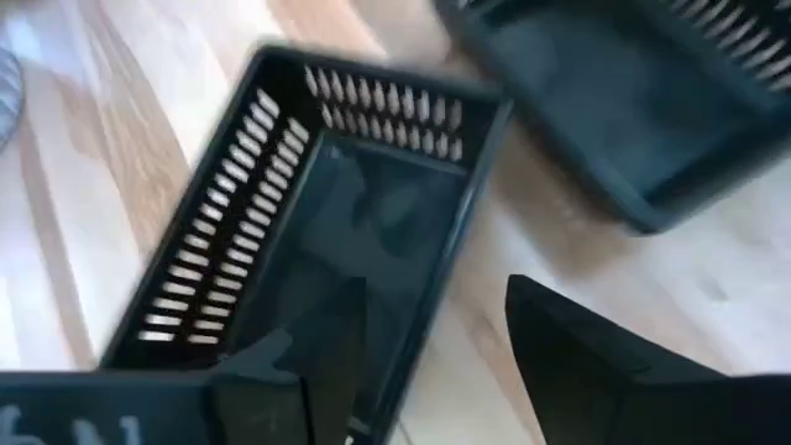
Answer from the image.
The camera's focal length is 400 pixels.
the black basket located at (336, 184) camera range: 23 cm.
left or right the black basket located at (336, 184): Left.
